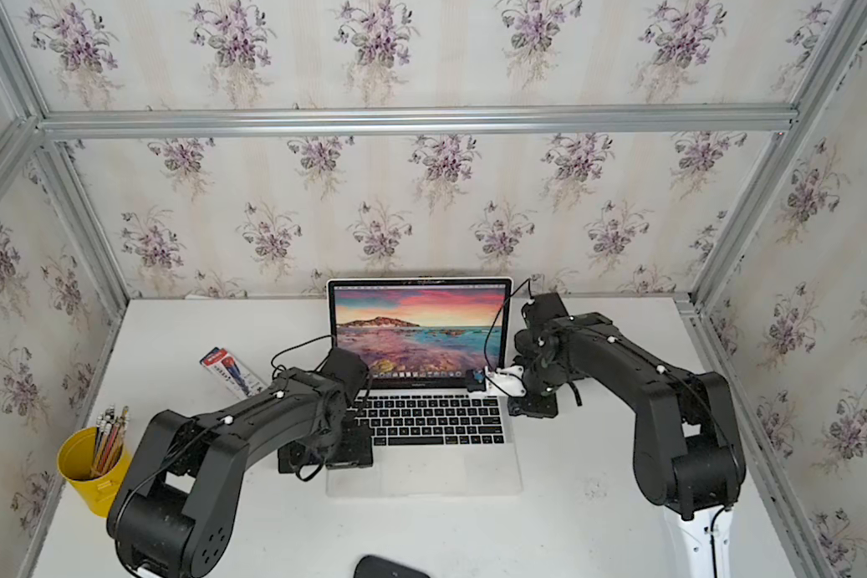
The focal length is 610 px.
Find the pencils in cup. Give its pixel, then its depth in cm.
(110, 434), 84.0 cm
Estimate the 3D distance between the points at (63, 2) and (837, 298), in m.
1.214
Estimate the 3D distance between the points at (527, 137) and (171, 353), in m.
0.746
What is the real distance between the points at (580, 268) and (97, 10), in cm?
93.5
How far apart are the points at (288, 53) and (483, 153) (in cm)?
35.8
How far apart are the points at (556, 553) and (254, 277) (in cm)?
76.2
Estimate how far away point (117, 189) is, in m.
1.085
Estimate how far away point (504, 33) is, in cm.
90.0
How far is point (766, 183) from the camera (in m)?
1.051
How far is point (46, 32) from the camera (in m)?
0.875
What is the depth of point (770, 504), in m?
0.970
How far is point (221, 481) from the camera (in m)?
0.522
